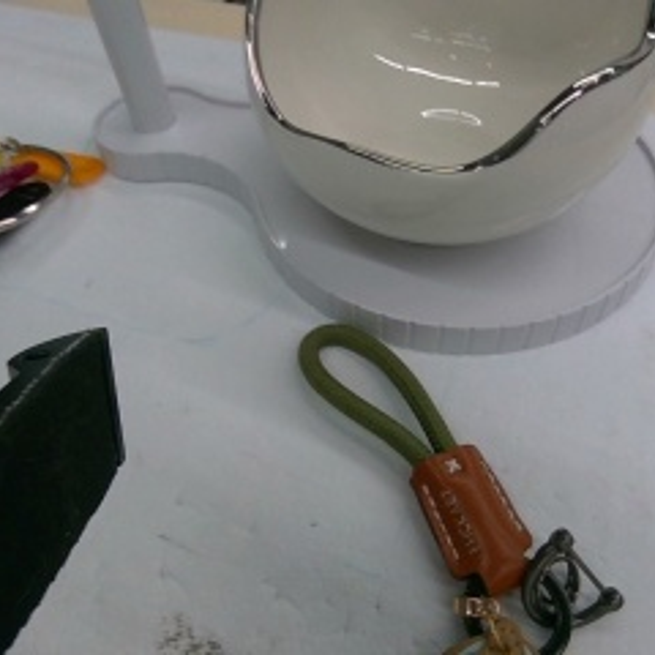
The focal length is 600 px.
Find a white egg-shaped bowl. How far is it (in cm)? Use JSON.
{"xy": [451, 110], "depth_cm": 24.6}
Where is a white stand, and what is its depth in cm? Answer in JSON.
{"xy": [500, 296], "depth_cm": 21.0}
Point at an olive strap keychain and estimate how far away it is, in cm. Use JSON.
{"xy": [478, 530], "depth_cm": 16.0}
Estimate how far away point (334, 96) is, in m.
0.232
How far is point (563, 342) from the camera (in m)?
0.212
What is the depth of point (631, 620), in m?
0.157
